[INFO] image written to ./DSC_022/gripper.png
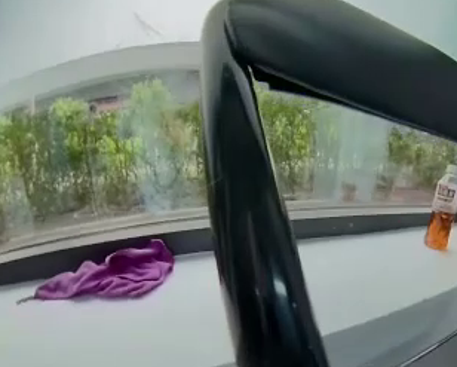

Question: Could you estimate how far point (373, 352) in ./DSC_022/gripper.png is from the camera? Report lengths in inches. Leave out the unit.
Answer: 8

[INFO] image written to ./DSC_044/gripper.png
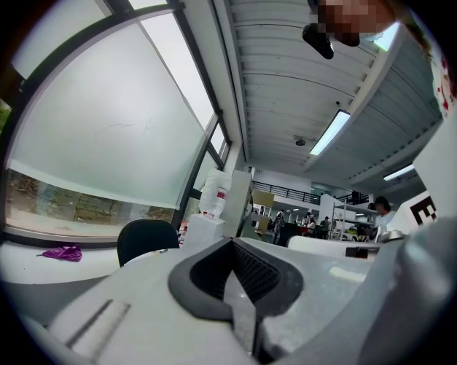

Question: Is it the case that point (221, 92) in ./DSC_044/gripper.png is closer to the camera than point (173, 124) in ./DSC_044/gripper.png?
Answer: no

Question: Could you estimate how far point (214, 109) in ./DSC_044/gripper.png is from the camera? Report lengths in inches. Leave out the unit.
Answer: 66

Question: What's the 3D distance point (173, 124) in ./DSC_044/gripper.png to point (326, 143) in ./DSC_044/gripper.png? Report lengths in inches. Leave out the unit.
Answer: 94

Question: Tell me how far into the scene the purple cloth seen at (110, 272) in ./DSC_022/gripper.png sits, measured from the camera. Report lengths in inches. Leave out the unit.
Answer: 14

